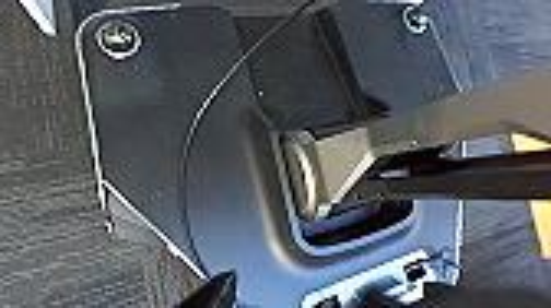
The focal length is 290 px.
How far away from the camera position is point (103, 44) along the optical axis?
0.398 m

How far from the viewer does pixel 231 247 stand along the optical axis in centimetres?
39.3

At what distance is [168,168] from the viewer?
395 mm

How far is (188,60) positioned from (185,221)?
237 mm

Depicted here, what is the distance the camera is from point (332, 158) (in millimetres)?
318

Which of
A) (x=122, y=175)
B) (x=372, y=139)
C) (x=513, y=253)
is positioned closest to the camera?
(x=372, y=139)

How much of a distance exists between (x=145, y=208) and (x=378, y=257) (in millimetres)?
345

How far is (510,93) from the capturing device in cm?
16.5

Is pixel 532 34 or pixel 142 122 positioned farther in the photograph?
pixel 532 34

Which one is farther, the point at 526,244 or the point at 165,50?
the point at 526,244

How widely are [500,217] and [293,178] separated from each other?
103.8cm

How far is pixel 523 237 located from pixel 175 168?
1274 millimetres

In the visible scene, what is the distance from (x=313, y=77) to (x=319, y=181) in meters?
0.264

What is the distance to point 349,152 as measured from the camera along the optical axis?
0.297m

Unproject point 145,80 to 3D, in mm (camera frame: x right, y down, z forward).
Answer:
(-177, -116, 414)

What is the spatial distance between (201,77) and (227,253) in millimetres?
259

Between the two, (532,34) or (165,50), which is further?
(532,34)

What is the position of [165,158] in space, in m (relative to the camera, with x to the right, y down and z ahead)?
(-0.143, -0.004, 0.397)

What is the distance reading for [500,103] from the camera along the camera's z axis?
0.556ft

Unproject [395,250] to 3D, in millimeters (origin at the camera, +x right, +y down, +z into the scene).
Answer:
(195, 140, 462)

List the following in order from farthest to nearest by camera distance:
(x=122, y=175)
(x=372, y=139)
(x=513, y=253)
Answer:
(x=513, y=253)
(x=122, y=175)
(x=372, y=139)

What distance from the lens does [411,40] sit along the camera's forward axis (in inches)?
23.16

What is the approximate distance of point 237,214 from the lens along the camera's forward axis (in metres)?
0.405
